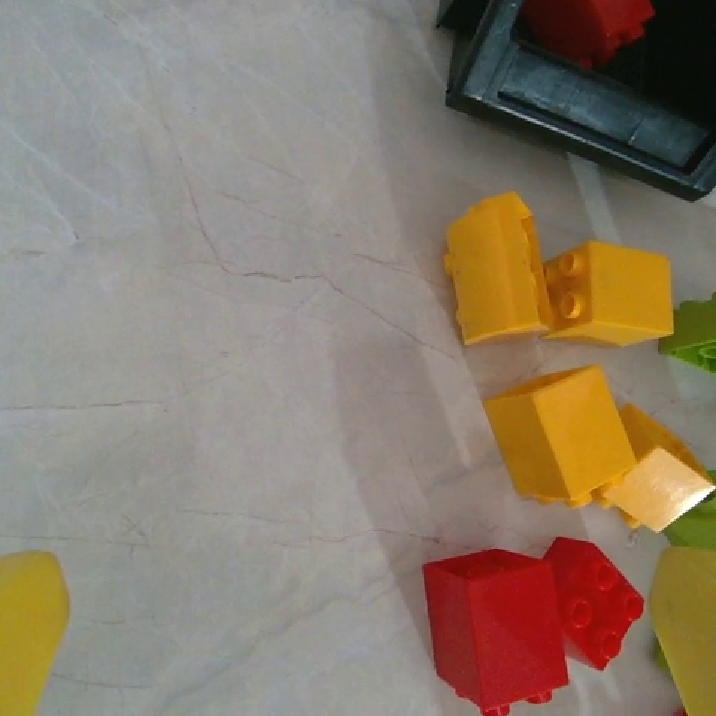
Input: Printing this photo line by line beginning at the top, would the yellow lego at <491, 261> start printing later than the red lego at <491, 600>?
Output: No.
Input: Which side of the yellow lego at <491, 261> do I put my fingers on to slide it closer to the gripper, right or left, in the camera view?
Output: Right.
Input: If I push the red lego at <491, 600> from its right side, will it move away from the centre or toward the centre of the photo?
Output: Toward the centre.
